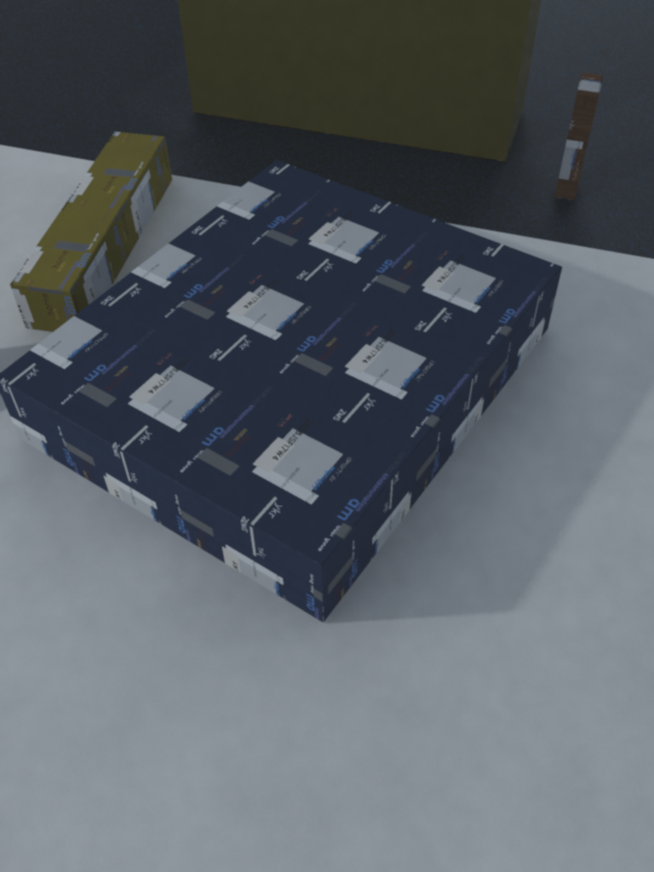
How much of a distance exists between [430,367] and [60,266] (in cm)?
26.2

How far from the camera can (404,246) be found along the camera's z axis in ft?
1.863

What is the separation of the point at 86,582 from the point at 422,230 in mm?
308

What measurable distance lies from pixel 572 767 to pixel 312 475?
0.183m

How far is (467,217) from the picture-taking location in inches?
81.47

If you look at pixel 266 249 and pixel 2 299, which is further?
pixel 2 299

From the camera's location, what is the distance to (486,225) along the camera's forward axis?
204.9 centimetres

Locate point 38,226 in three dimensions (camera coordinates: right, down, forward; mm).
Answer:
(-223, -162, 678)

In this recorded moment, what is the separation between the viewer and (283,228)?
58.2cm

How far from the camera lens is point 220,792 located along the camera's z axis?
15.54 inches

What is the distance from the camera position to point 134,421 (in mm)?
471

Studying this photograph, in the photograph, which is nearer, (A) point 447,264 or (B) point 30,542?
(B) point 30,542

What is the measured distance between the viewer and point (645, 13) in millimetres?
2772

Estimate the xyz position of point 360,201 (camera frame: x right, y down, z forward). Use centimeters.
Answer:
(2.3, -16.1, 60.2)

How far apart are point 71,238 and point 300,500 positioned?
0.287 metres

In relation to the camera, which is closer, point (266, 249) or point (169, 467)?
point (169, 467)

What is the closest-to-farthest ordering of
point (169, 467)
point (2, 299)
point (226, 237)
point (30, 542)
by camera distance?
point (169, 467) < point (30, 542) < point (226, 237) < point (2, 299)

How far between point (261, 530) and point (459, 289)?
0.211 meters

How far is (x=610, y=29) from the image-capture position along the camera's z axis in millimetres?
2701

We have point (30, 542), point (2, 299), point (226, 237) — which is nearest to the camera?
point (30, 542)

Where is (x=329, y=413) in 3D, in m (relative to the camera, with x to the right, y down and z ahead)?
(0.002, -0.012, 0.472)

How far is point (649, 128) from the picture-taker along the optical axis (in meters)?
2.321

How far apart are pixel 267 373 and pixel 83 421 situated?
0.340 ft
